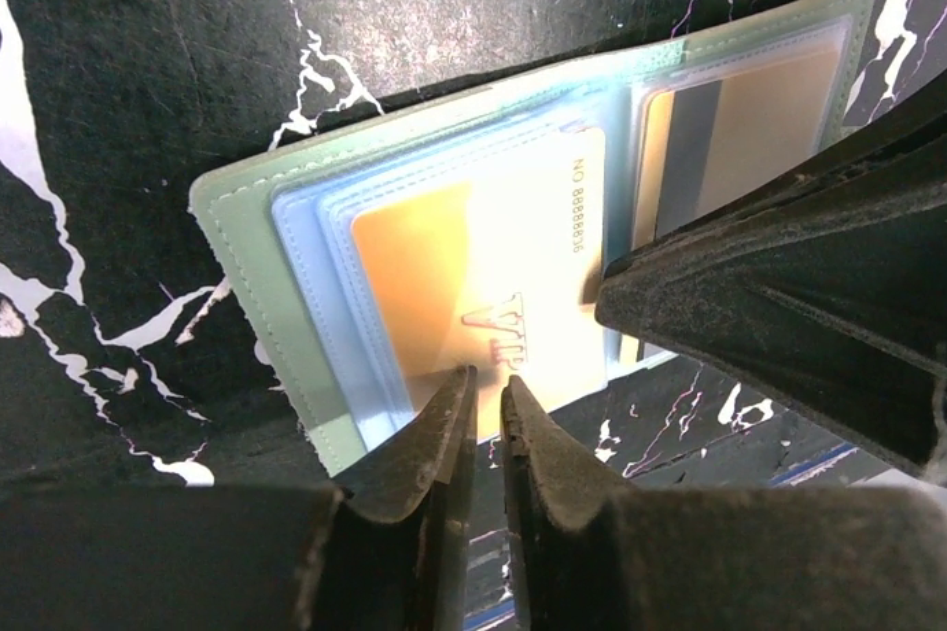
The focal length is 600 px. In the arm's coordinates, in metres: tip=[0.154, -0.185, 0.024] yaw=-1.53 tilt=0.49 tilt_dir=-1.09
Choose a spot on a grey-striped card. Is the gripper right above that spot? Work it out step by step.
Grey-striped card: at (734, 125)
Spot straight below the gripper: (479, 369)
Error right in the picture ~ 0.072 m
Error up in the picture ~ 0.051 m
Picture right, in the arm's axes = (cos(yaw), sin(yaw)) = (cos(-1.53), sin(-1.53)) = (0.041, -0.999)
Picture up, in the arm's axes = (-sin(yaw), cos(yaw)) = (0.999, 0.041)
Move = error right * picture right + error up * picture up = 0.072 * (0.041, -0.999) + 0.051 * (0.999, 0.041) = (0.054, -0.070) m
New position = tip + move = (0.154, -0.185) + (0.054, -0.070) = (0.208, -0.255) m
Length of the move = sqrt(0.054**2 + (-0.070)**2) = 0.088 m
Lined up (within 0.02 m)? 0.088 >= 0.02, so no
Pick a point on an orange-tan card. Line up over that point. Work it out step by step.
Orange-tan card: at (472, 276)
Spot straight below the gripper: (479, 369)
Error right in the picture ~ -0.001 m
Error up in the picture ~ 0.029 m
Picture right, in the arm's axes = (cos(yaw), sin(yaw)) = (cos(-1.53), sin(-1.53)) = (0.041, -0.999)
Picture up, in the arm's axes = (-sin(yaw), cos(yaw)) = (0.999, 0.041)
Move = error right * picture right + error up * picture up = -0.001 * (0.041, -0.999) + 0.029 * (0.999, 0.041) = (0.029, 0.002) m
New position = tip + move = (0.154, -0.185) + (0.029, 0.002) = (0.183, -0.183) m
Length of the move = sqrt(0.029**2 + 0.002**2) = 0.029 m
Already lined up (within 0.02 m)? 0.029 >= 0.02, so no
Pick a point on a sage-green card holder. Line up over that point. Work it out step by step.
Sage-green card holder: at (232, 235)
Spot straight below the gripper: (479, 369)
Error right in the picture ~ -0.046 m
Error up in the picture ~ 0.049 m
Picture right, in the arm's axes = (cos(yaw), sin(yaw)) = (cos(-1.53), sin(-1.53)) = (0.041, -0.999)
Picture up, in the arm's axes = (-sin(yaw), cos(yaw)) = (0.999, 0.041)
Move = error right * picture right + error up * picture up = -0.046 * (0.041, -0.999) + 0.049 * (0.999, 0.041) = (0.047, 0.048) m
New position = tip + move = (0.154, -0.185) + (0.047, 0.048) = (0.201, -0.137) m
Length of the move = sqrt(0.047**2 + 0.048**2) = 0.067 m
Already lined up (within 0.02 m)? 0.067 >= 0.02, so no
